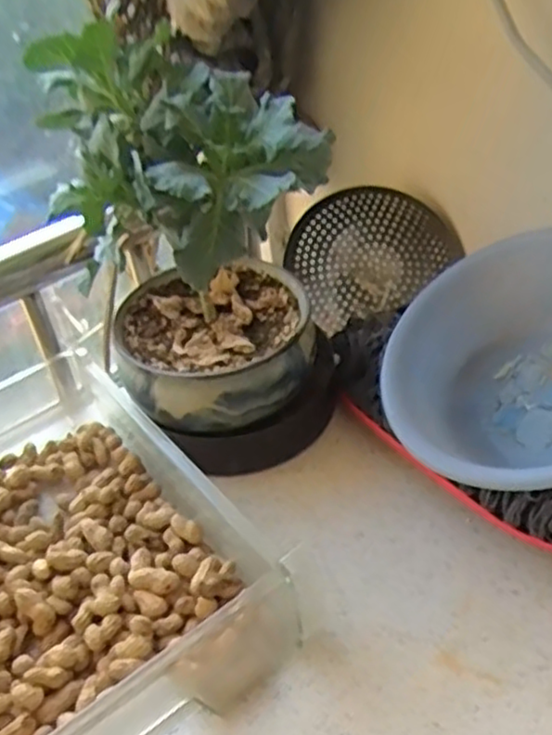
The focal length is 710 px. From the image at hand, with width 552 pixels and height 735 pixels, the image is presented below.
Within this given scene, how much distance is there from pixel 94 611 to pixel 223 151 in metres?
0.369

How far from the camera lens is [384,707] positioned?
0.513 meters

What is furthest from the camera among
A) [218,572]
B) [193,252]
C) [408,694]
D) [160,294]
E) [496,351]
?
[160,294]

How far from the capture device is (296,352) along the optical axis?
66.0cm

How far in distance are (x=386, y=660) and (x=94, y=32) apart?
48.7cm

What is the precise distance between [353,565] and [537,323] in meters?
0.266

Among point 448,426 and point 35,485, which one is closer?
point 448,426

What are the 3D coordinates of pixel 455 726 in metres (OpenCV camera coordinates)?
(0.126, 0.251, 0.498)

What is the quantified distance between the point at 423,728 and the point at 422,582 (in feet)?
0.374

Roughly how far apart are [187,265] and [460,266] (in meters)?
0.274

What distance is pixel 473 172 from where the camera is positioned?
68.4 cm

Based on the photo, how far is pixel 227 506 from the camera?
2.003 ft

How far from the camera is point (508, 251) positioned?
62.0 centimetres

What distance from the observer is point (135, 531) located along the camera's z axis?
61.9cm

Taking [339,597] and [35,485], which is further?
[35,485]

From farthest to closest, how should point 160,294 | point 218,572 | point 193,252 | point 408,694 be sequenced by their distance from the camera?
point 160,294, point 218,572, point 408,694, point 193,252

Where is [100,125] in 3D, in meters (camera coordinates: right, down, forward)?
(-0.116, -0.160, 0.467)

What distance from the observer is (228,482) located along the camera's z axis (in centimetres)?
68.8

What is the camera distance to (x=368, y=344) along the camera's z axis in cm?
71.8

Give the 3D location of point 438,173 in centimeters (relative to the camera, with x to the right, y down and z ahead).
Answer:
(16.1, -19.3, 69.7)

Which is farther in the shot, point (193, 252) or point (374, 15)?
point (374, 15)

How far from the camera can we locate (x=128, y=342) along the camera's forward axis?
0.675 m
